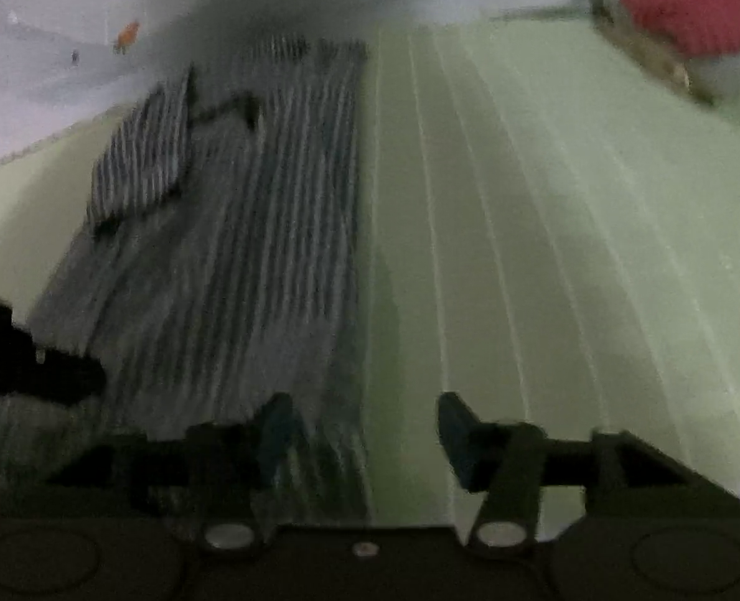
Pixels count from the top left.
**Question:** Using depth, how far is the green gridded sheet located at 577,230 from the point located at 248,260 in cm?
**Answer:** 22.2

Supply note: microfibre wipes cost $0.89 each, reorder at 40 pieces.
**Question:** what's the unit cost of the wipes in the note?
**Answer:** The wipes cost $0.89 each.

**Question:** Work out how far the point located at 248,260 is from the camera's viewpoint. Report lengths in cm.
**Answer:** 30.4

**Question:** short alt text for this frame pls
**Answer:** Gripper view of dark striped cloth

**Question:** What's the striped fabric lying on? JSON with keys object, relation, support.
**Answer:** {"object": "striped fabric", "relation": "on", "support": "green surface with pale lines"}

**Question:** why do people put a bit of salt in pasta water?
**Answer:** It seasons the pasta while it cooks.

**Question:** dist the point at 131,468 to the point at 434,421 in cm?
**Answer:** 16.5

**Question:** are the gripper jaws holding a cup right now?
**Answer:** No, no cup there.

